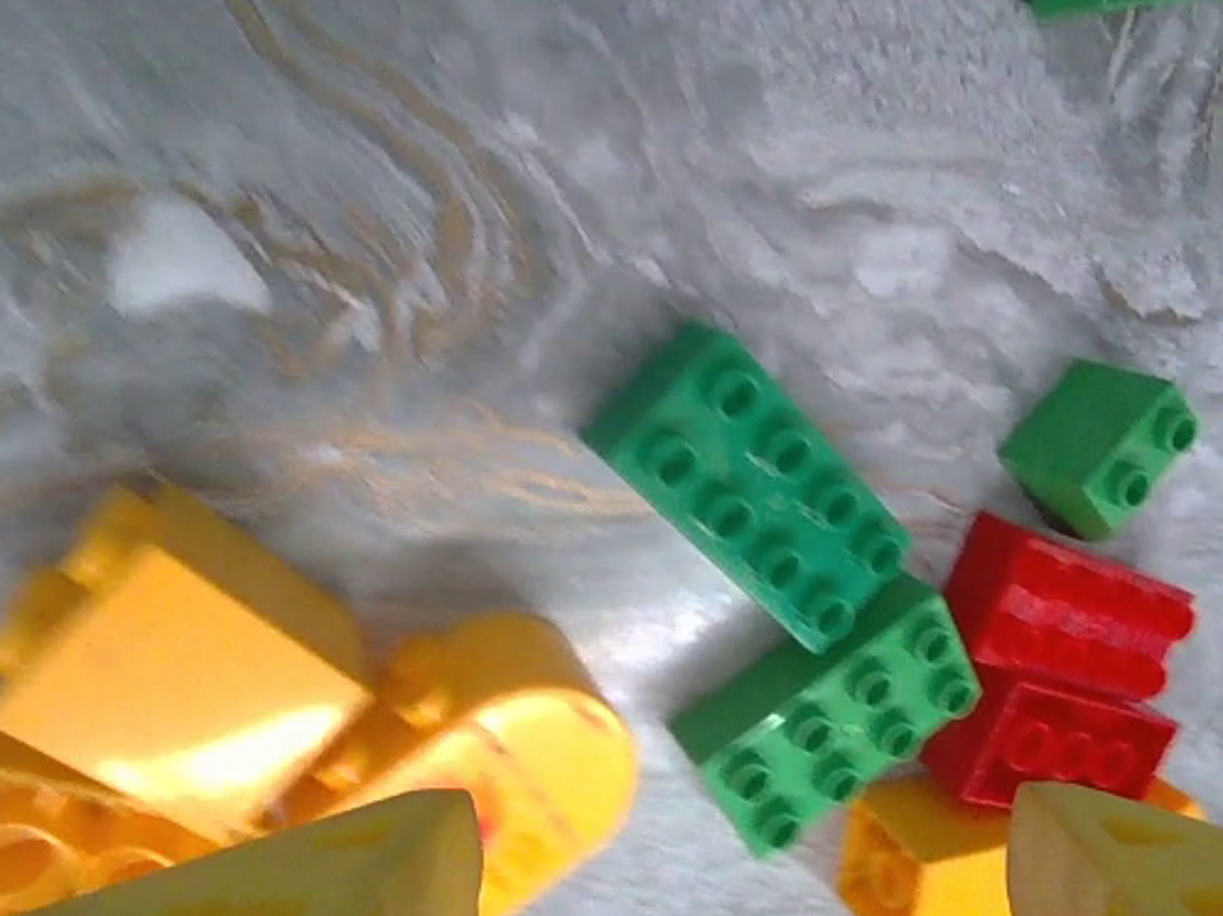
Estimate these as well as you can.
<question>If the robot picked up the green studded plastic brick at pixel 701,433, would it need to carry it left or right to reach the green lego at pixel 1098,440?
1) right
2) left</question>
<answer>1)</answer>
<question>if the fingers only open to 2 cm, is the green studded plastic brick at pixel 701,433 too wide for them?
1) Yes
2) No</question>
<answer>1)</answer>
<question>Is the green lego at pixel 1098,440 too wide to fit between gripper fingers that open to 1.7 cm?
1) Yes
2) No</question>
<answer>1)</answer>
